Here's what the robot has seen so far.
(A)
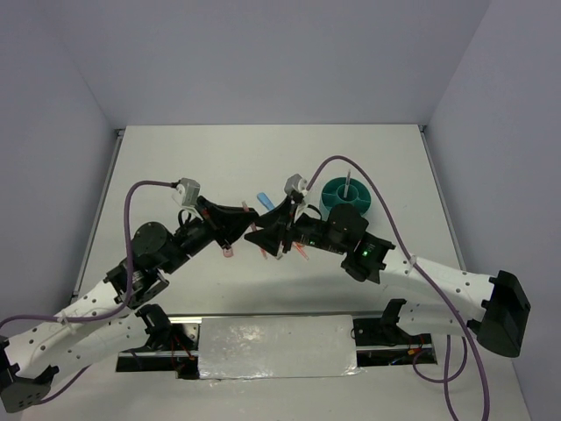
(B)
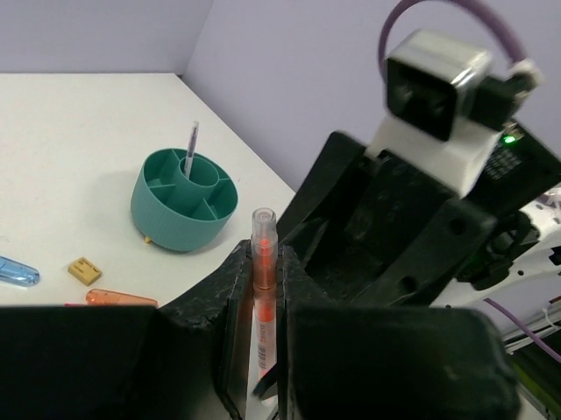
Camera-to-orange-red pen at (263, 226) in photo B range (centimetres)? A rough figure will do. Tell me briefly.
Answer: Looks like 13 centimetres.
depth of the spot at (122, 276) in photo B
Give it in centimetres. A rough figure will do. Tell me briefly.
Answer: The depth is 46 centimetres.
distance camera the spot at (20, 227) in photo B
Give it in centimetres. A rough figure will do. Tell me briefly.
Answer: Close to 43 centimetres.
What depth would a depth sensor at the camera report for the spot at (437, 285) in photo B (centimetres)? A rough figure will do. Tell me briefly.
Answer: About 16 centimetres.
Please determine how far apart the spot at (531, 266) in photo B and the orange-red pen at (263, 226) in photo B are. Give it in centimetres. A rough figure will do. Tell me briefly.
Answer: I get 42 centimetres.
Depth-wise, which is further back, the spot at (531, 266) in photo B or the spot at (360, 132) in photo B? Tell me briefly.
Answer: The spot at (360, 132) in photo B lies farther out.
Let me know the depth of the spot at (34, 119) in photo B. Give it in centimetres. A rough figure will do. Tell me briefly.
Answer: I'd estimate 55 centimetres.
